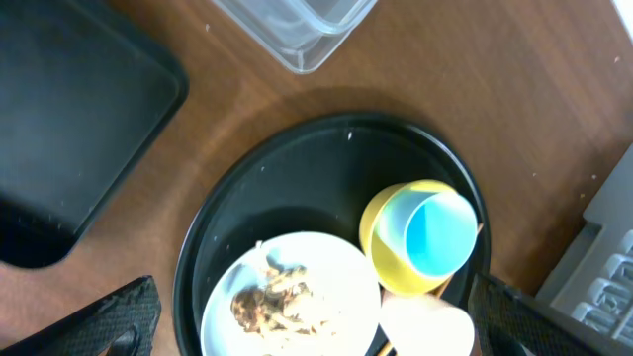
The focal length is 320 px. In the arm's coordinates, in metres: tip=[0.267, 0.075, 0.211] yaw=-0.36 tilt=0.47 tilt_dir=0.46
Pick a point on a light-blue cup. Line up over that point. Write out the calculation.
Light-blue cup: at (427, 221)
Where the gripper would land: (241, 186)
Offset right in the picture ≈ 0.186 m
Offset up in the picture ≈ -0.038 m
Picture right, in the arm's axes = (cos(yaw), sin(yaw)) = (cos(-0.36), sin(-0.36)) = (0.936, -0.352)
Picture up, in the arm's axes = (-sin(yaw), cos(yaw)) = (0.352, 0.936)
Move = offset right × picture right + offset up × picture up = 0.186 × (0.936, -0.352) + (-0.038) × (0.352, 0.936) = (0.161, -0.101) m
Goal = tip + move = (0.267, 0.075) + (0.161, -0.101) = (0.428, -0.026) m
Length of the move = √(0.161² + (-0.101)²) = 0.190 m
Lined up before the move (within 0.02 m)? 0.190 ≥ 0.02, so no
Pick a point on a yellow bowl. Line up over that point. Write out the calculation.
Yellow bowl: at (401, 280)
Where the gripper would land: (241, 186)
Offset right in the picture ≈ 0.152 m
Offset up in the picture ≈ -0.095 m
Picture right, in the arm's axes = (cos(yaw), sin(yaw)) = (cos(-0.36), sin(-0.36)) = (0.936, -0.352)
Picture up, in the arm's axes = (-sin(yaw), cos(yaw)) = (0.352, 0.936)
Move = offset right × picture right + offset up × picture up = 0.152 × (0.936, -0.352) + (-0.095) × (0.352, 0.936) = (0.109, -0.142) m
Goal = tip + move = (0.267, 0.075) + (0.109, -0.142) = (0.376, -0.067) m
Length of the move = √(0.109² + (-0.142)²) = 0.179 m
Lined up before the move (within 0.02 m)? 0.179 ≥ 0.02, so no
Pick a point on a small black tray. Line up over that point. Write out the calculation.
Small black tray: at (302, 186)
Where the gripper would land: (241, 186)
Offset right in the picture ≈ 0.061 m
Offset up in the picture ≈ -0.002 m
Picture right, in the arm's axes = (cos(yaw), sin(yaw)) = (cos(-0.36), sin(-0.36)) = (0.936, -0.352)
Picture up, in the arm's axes = (-sin(yaw), cos(yaw)) = (0.352, 0.936)
Move = offset right × picture right + offset up × picture up = 0.061 × (0.936, -0.352) + (-0.002) × (0.352, 0.936) = (0.056, -0.023) m
Goal = tip + move = (0.267, 0.075) + (0.056, -0.023) = (0.323, 0.052) m
Length of the move = √(0.056² + (-0.023)²) = 0.061 m
Lined up before the move (within 0.02 m)? 0.061 ≥ 0.02, so no
